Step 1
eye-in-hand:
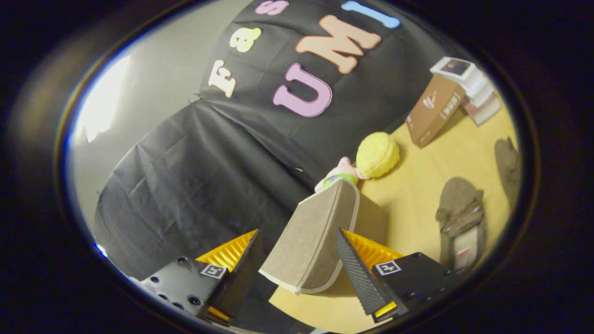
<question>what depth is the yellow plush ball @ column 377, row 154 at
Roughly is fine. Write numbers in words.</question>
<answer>Four hundred six millimetres</answer>
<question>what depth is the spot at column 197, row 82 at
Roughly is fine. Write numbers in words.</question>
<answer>Nine hundred sixteen millimetres</answer>
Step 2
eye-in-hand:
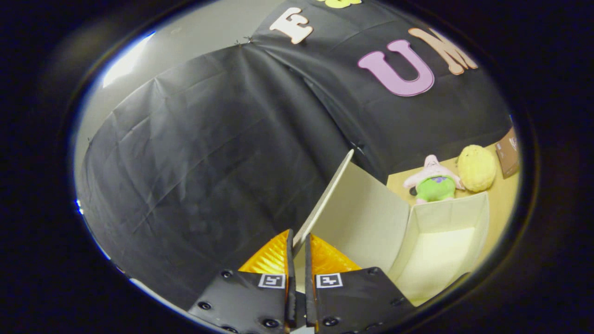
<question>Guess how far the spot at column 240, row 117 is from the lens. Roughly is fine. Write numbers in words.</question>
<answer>Five hundred seventy-five millimetres</answer>
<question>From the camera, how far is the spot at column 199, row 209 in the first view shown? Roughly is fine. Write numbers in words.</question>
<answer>Seven hundred six millimetres</answer>
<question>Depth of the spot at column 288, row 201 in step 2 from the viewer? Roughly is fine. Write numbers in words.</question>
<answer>Six hundred five millimetres</answer>
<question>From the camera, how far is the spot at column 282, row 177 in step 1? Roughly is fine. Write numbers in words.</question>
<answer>Nine hundred eighty-one millimetres</answer>
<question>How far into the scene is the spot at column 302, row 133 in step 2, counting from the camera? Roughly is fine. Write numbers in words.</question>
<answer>Six hundred ninety millimetres</answer>
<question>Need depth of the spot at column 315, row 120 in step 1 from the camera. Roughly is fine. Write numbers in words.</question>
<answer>Eight hundred fourteen millimetres</answer>
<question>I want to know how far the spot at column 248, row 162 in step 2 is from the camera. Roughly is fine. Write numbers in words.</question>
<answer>Five hundred sixty-four millimetres</answer>
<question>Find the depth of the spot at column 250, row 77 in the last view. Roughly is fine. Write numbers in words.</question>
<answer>Six hundred seventeen millimetres</answer>
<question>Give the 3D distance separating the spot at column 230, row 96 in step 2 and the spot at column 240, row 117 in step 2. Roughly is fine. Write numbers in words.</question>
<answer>One hundred fifty millimetres</answer>
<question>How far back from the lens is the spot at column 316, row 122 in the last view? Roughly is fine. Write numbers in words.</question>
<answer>Seven hundred seven millimetres</answer>
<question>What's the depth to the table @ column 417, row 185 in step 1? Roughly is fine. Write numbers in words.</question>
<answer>Two hundred ninety-five millimetres</answer>
